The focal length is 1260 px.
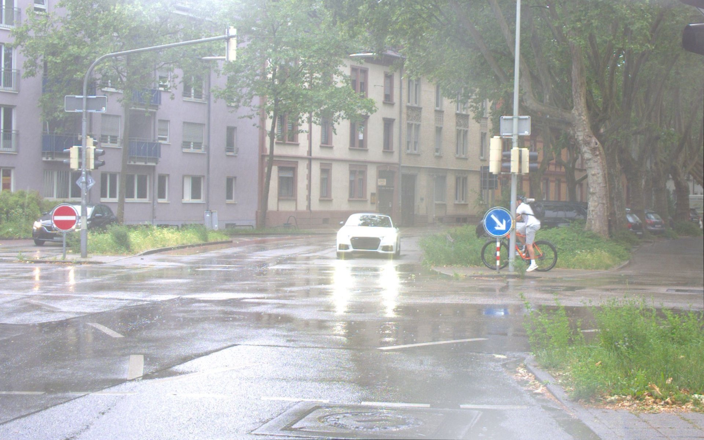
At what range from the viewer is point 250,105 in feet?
215

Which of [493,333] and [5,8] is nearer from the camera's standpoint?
[493,333]

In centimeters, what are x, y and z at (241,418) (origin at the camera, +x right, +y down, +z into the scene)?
(-73, 137, 851)

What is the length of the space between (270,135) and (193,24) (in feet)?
58.8

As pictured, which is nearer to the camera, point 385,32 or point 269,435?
point 269,435

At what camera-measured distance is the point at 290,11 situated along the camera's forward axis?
6459 centimetres

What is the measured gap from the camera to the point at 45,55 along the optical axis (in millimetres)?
54738

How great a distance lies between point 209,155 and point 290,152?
7367 millimetres

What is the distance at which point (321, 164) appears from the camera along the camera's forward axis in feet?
254

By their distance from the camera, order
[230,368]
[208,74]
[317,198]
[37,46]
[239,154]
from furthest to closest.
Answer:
[317,198] > [239,154] > [208,74] > [37,46] > [230,368]

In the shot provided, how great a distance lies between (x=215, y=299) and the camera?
17850mm

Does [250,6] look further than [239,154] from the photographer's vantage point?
No

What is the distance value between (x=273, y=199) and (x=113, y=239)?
31.9 m

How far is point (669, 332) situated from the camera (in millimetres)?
11764

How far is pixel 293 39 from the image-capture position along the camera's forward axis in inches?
2534

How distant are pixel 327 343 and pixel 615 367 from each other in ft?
11.3

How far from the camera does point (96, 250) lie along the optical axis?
3003 cm

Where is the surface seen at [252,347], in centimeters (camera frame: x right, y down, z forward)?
(-95, 129, 1236)

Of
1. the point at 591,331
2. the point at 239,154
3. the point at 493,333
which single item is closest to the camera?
the point at 591,331

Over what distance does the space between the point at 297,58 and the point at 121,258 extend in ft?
110

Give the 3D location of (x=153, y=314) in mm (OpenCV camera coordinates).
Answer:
(-4725, 2372, 30226)

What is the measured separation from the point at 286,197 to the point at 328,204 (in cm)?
480

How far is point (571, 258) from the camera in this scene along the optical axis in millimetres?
32409
